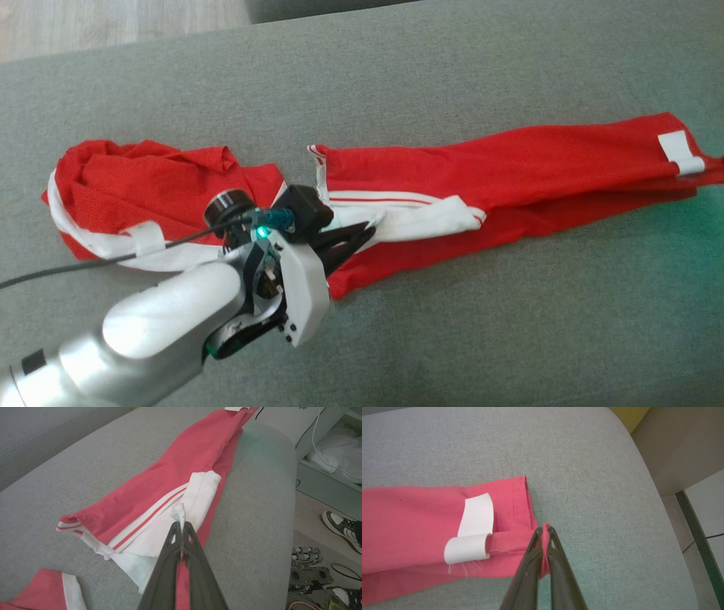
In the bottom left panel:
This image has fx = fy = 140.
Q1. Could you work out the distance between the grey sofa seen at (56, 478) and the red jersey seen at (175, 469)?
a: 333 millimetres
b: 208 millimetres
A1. b

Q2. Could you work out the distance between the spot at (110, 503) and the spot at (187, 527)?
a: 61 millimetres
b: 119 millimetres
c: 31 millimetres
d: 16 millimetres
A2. b

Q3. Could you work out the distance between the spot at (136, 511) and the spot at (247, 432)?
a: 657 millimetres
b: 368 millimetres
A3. b

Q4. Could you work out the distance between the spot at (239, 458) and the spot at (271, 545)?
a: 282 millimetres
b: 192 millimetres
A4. b

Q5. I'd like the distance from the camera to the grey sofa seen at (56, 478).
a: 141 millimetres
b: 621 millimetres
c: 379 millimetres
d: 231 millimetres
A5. d

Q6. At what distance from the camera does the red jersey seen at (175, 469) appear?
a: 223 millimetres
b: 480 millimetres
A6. a

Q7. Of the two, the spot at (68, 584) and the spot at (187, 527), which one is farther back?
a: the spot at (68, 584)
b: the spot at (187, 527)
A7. a

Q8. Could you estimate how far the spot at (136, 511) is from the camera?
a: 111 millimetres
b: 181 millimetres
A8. b

